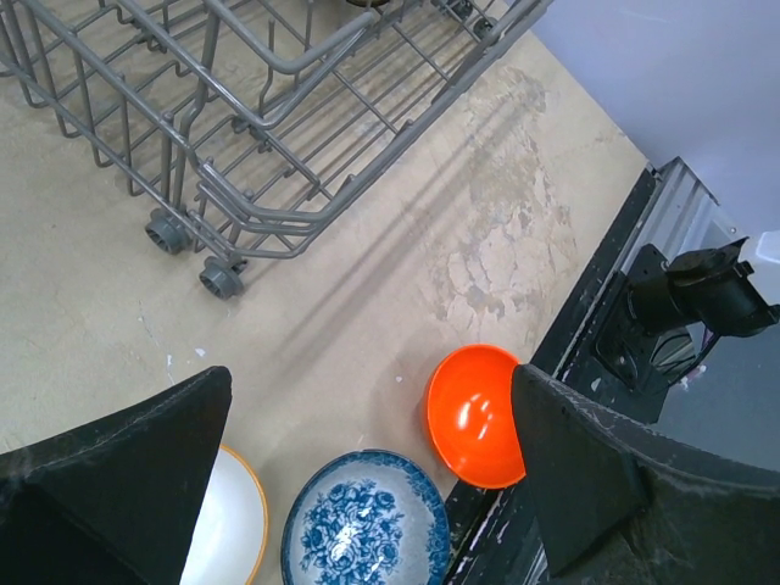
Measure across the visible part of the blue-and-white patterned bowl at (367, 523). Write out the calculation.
Physical span ≈ 11.1 cm
Edge pixels: (289, 517), (445, 517)
Span in pixels = 445 - 289 = 156 px
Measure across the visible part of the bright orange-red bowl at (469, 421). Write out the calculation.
Physical span ≈ 10.9 cm
Edge pixels: (469, 346), (477, 485)
Span in pixels = √((477 - 469)² + (485 - 346)²) = 139 px
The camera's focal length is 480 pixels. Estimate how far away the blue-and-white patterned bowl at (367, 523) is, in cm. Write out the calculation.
Depth = focal length · physical span / span in pixels = 480 · 11.1 / 156 = 34.2 cm
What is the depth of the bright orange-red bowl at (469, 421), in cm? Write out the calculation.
Depth = focal length · physical span / span in pixels = 480 · 10.9 / 139 = 37.6 cm
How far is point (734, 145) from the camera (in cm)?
65.6
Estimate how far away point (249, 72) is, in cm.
44.6
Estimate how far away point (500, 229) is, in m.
0.524
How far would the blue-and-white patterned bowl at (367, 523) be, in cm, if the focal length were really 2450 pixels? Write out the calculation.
Depth = focal length · physical span / span in pixels = 2450 · 11.1 / 156 = 174.3 cm
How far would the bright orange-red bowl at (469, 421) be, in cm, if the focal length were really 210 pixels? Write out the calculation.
Depth = focal length · physical span / span in pixels = 210 · 10.9 / 139 = 16.5 cm
